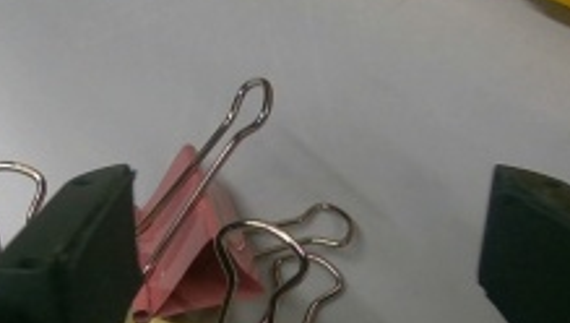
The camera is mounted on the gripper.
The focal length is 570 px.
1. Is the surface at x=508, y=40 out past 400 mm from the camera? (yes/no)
no
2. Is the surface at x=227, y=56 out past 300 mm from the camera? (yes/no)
no
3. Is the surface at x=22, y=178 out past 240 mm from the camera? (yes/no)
no
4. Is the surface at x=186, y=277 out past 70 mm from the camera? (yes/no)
yes
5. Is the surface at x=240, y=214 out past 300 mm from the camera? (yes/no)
no
